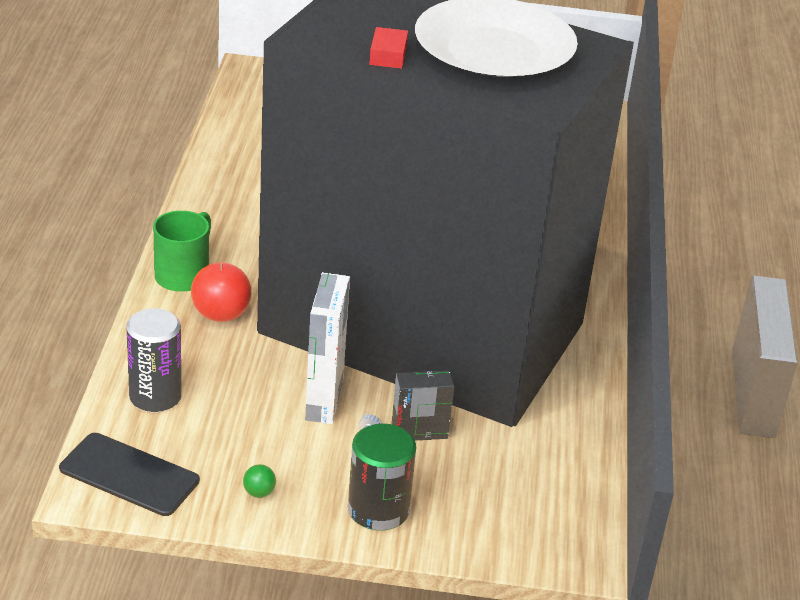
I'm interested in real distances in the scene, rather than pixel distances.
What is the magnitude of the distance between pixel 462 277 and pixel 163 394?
402 mm

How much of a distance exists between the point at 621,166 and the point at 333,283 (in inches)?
29.66

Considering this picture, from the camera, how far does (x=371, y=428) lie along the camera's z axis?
1871 millimetres

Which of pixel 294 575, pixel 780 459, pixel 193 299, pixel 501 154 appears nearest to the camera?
pixel 501 154

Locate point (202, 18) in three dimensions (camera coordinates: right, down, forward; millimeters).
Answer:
(-560, -798, 4564)

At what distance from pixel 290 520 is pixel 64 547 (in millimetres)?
1166

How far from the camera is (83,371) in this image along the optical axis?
131.08 inches

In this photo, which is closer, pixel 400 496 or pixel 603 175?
pixel 400 496

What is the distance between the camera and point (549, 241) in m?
1.900

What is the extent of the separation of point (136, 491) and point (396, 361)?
0.384 metres

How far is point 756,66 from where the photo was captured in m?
4.577

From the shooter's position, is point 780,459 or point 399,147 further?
point 780,459

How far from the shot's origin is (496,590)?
6.077ft

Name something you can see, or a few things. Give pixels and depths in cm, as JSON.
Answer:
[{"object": "plate", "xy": [496, 37], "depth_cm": 194.4}, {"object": "mug", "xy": [180, 248], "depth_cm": 218.2}]

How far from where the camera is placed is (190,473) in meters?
1.935

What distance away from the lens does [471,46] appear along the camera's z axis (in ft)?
6.304

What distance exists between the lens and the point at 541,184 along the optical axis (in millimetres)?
1833

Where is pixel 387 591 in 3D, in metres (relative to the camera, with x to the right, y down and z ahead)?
(-0.023, 0.528, 2.913)
